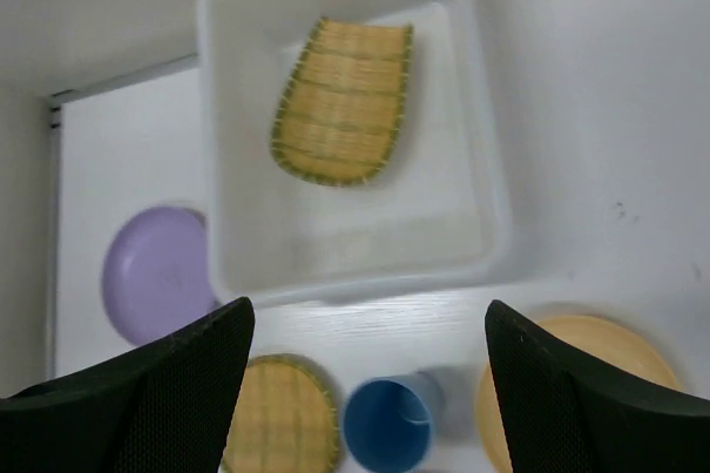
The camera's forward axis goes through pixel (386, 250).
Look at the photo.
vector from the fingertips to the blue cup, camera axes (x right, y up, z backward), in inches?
[0.5, -6.1, -13.6]

